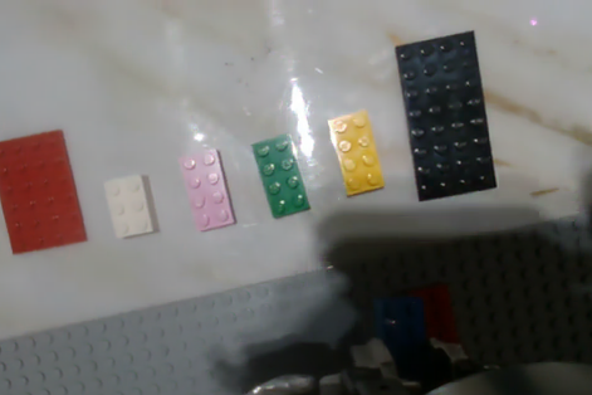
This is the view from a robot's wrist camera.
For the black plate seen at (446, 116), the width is 0.032 m.
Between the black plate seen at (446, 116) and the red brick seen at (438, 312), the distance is 0.081 m.
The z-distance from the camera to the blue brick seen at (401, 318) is 0.210 m.
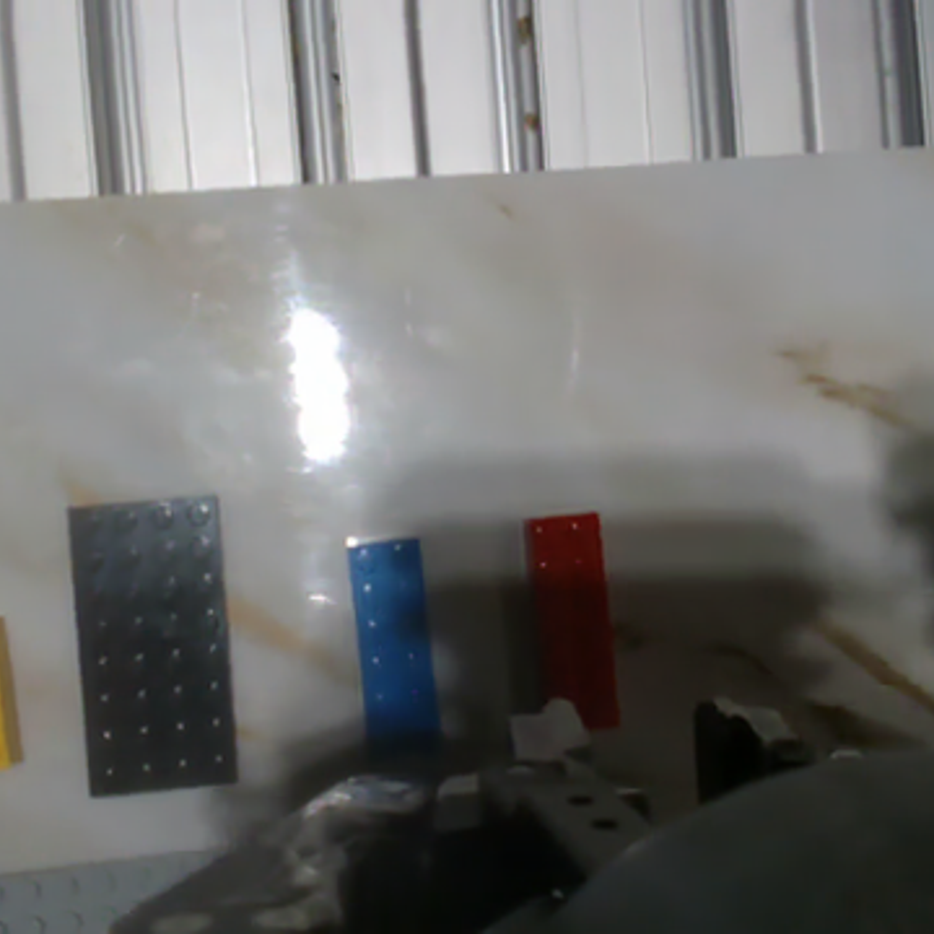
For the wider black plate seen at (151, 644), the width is 0.033 m.
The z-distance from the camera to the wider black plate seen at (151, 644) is 0.260 m.
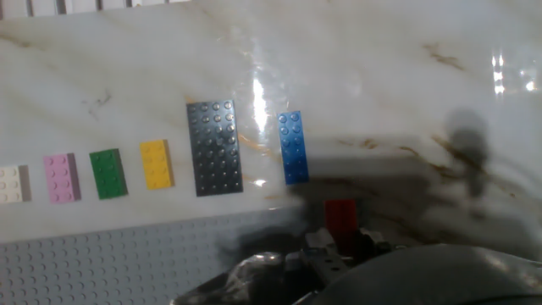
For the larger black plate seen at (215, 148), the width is 0.032 m.
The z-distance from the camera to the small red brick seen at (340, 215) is 0.212 m.
